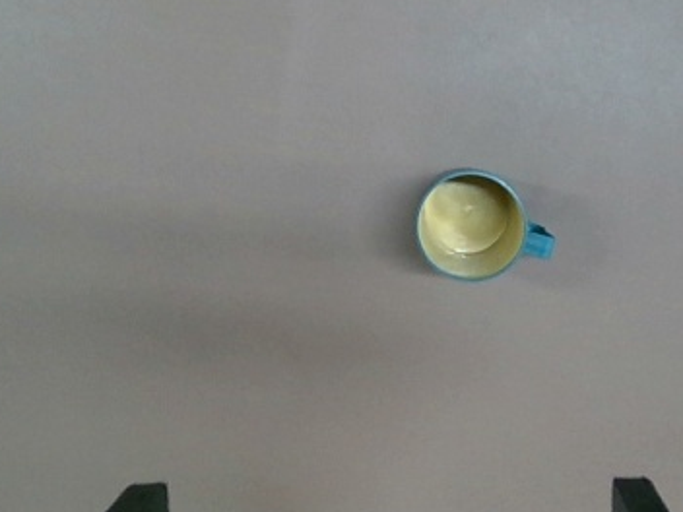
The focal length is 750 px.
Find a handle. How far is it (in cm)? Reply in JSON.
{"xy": [542, 241], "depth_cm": 60.0}
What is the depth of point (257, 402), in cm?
66.3
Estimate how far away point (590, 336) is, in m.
0.65
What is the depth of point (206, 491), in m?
0.67
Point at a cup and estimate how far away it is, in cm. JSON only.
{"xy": [472, 227], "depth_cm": 63.5}
